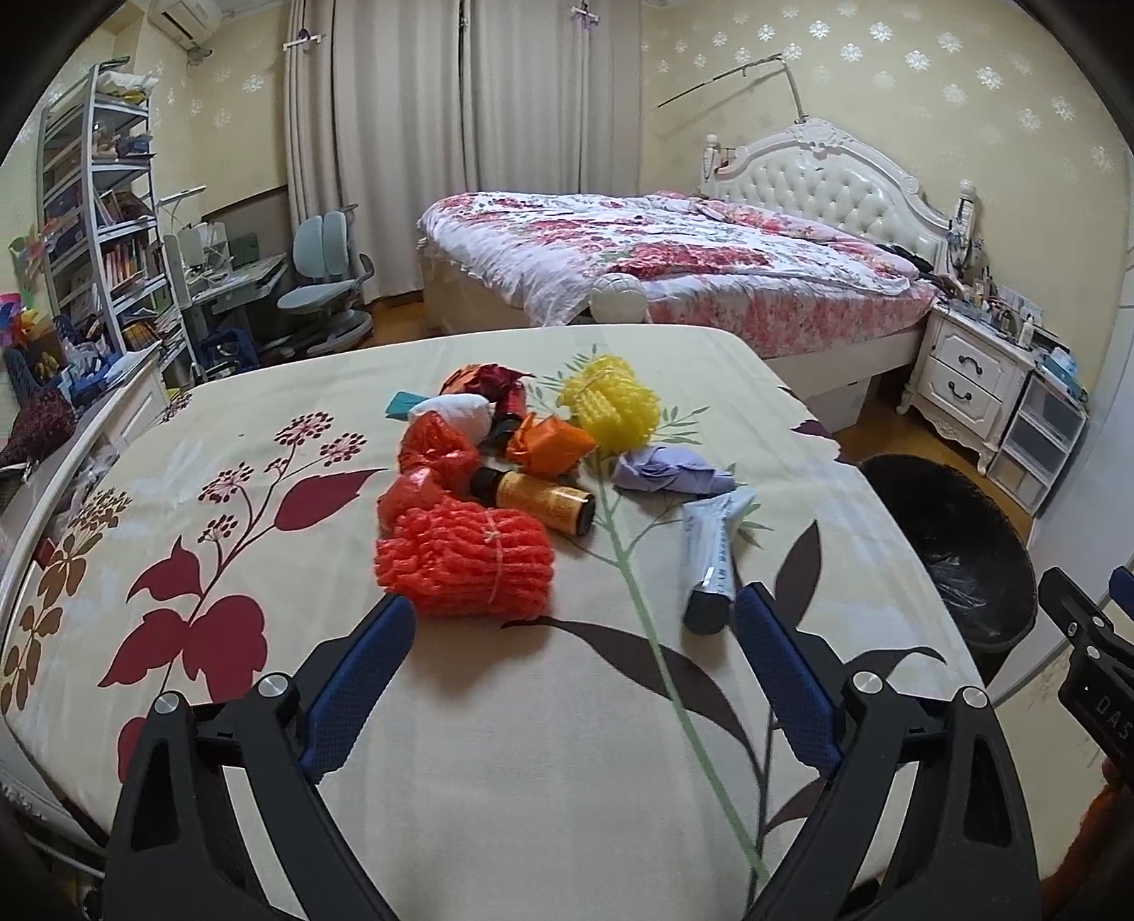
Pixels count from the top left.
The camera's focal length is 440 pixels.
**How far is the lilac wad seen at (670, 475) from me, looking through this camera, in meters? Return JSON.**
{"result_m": 0.251}

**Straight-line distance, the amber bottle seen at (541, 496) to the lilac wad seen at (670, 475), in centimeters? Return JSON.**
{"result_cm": 7.7}

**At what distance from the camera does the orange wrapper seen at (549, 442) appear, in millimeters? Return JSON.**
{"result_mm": 232}

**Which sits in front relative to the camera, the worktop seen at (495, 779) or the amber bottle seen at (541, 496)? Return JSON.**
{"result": "worktop"}

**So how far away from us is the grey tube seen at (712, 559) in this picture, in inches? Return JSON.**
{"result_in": 7.3}

